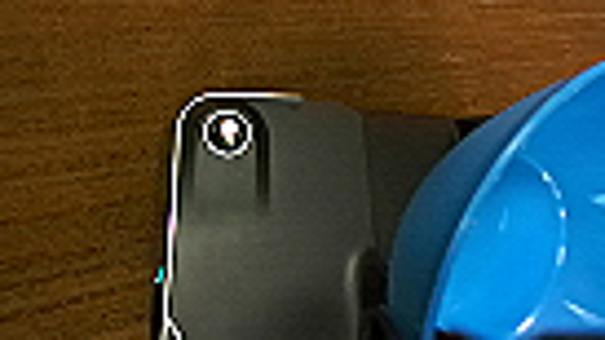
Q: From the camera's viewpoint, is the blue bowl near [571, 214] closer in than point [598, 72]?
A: Nope
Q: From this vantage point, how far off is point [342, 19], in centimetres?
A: 76.1 centimetres from the camera.
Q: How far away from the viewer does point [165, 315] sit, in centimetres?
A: Close to 43.2 centimetres.
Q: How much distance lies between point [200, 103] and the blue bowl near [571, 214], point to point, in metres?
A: Best guess: 0.428 metres.
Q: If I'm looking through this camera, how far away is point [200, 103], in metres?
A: Estimated at 0.509 metres.
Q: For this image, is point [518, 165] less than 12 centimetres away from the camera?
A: Nope
